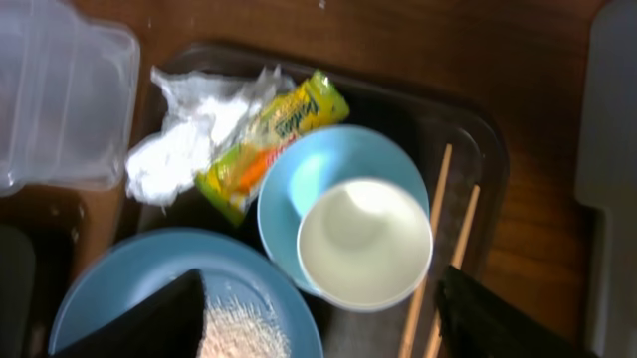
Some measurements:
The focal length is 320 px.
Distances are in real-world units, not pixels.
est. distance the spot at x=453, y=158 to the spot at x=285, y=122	14.5 cm.
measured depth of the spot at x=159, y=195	26.6 cm.
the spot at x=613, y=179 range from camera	24.0 cm.
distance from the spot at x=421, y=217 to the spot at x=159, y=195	20.6 cm.
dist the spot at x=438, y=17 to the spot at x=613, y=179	18.7 cm.
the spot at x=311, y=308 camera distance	27.6 cm.
